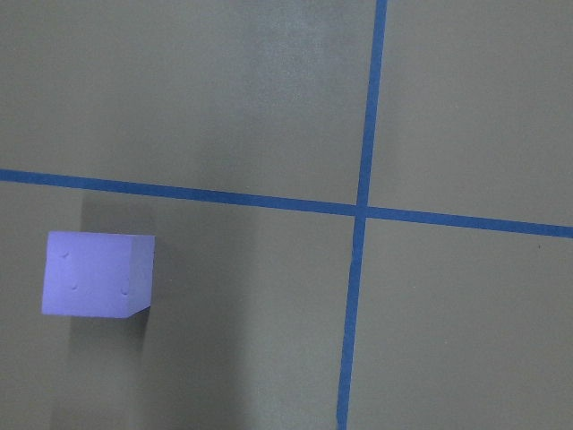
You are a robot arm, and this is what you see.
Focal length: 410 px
Test: the purple block seen at (96, 274) width greater than 4.7cm? (yes/no) Yes
How far off is the purple block seen at (96, 274) from whoever took this picture, in cm? Roughly is fine. Roughly 30cm
